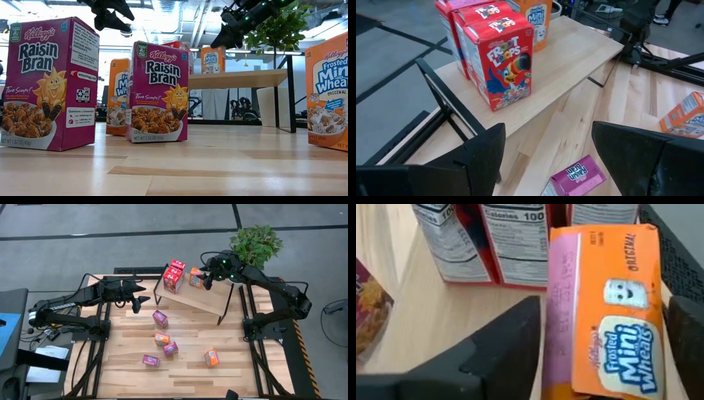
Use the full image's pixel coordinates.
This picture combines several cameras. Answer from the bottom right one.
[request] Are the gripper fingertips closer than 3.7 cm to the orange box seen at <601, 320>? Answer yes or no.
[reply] yes
